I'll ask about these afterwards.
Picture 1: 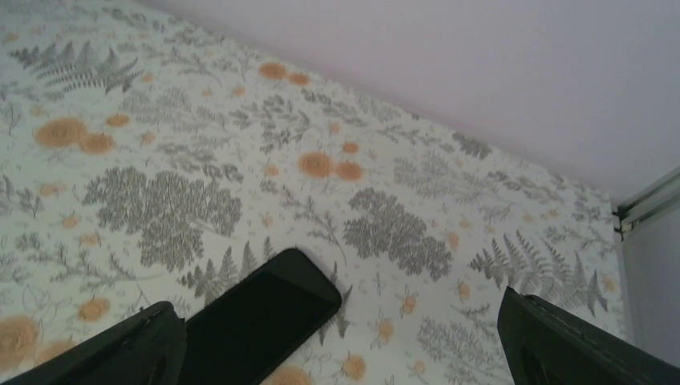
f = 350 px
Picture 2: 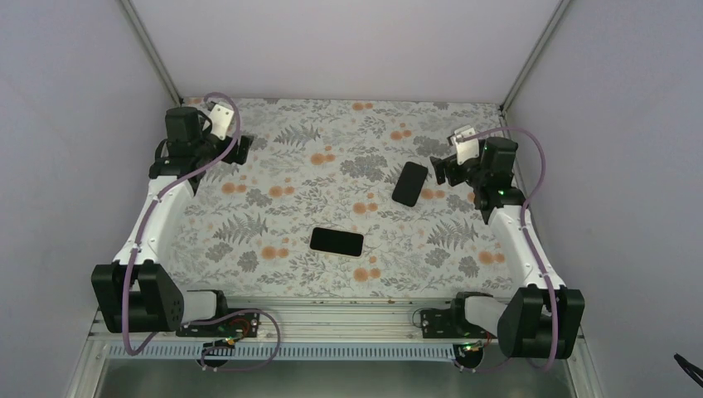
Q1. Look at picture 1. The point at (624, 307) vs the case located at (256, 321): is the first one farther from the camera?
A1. Yes

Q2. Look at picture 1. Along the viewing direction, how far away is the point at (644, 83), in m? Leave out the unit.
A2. 0.368

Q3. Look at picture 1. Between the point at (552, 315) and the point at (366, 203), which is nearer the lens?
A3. point at (552, 315)

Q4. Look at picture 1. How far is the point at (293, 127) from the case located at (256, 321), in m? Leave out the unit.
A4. 0.243

